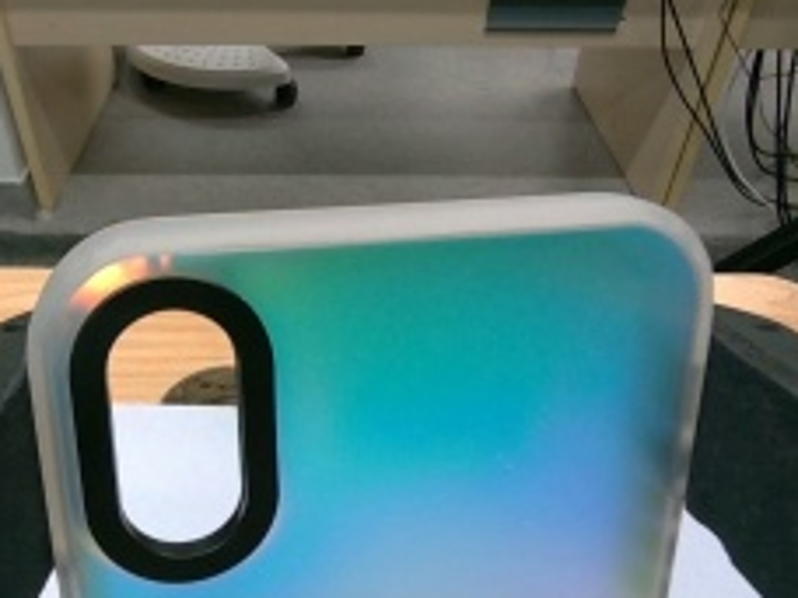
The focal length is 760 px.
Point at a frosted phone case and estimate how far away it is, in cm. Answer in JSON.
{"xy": [425, 582], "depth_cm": 8.5}
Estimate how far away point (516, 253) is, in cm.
7.4
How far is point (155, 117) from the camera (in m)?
1.774
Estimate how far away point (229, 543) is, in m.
0.080
